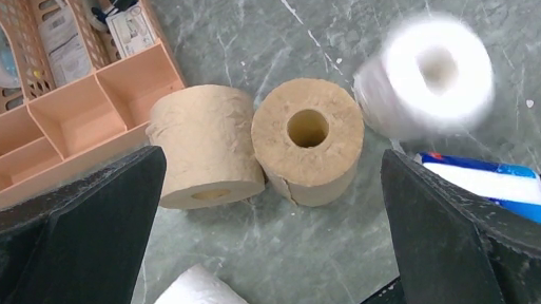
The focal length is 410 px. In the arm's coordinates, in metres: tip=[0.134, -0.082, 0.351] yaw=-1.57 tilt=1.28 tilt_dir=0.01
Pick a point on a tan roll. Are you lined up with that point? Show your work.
Tan roll: pixel (308, 125)
Going straight down, the gripper lands at: (304, 245)
Error right in the picture ≈ 0.006 m
Error up in the picture ≈ 0.113 m
Picture right, in the arm's axes = (cos(yaw), sin(yaw)) = (cos(-1.57), sin(-1.57)) = (0.001, -1.000)
Picture up, in the arm's axes = (-sin(yaw), cos(yaw)) = (1.000, 0.001)
Move = error right × picture right + error up × picture up = 0.006 × (0.001, -1.000) + 0.113 × (1.000, 0.001) = (0.113, -0.006) m
New position = tip + move = (0.134, -0.082) + (0.113, -0.006) = (0.247, -0.088) m
Length of the move = √(0.113² + (-0.006)²) = 0.113 m
Lined up (within 0.02 m)? 0.113 ≥ 0.02, so no
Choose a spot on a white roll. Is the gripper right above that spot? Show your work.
White roll: pixel (426, 86)
Going straight down, the gripper lands at: (304, 245)
Error right in the picture ≈ 0.118 m
Error up in the picture ≈ 0.131 m
Picture right, in the arm's axes = (cos(yaw), sin(yaw)) = (cos(-1.57), sin(-1.57)) = (0.001, -1.000)
Picture up, in the arm's axes = (-sin(yaw), cos(yaw)) = (1.000, 0.001)
Move = error right × picture right + error up × picture up = 0.118 × (0.001, -1.000) + 0.131 × (1.000, 0.001) = (0.131, -0.118) m
New position = tip + move = (0.134, -0.082) + (0.131, -0.118) = (0.265, -0.200) m
Length of the move = √(0.131² + (-0.118)²) = 0.176 m
Lined up (within 0.02 m)? 0.176 ≥ 0.02, so no
